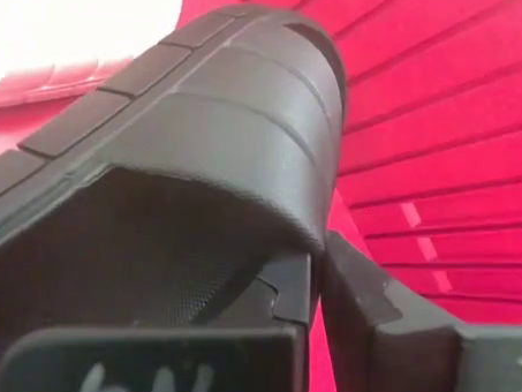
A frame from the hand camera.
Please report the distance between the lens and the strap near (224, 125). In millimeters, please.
approx. 105 millimetres
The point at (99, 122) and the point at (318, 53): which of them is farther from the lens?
the point at (318, 53)
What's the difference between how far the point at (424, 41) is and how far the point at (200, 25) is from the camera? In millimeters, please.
approx. 81 millimetres
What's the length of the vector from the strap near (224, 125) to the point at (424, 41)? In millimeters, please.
approx. 180 millimetres
